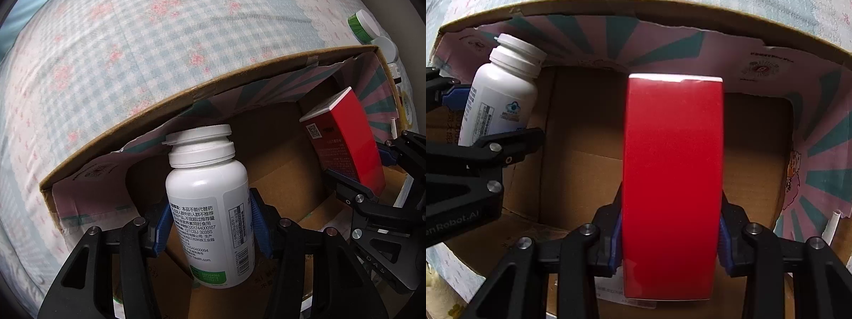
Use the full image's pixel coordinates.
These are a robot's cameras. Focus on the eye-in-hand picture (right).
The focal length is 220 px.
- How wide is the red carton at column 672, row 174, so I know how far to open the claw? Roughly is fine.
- Around 4 centimeters
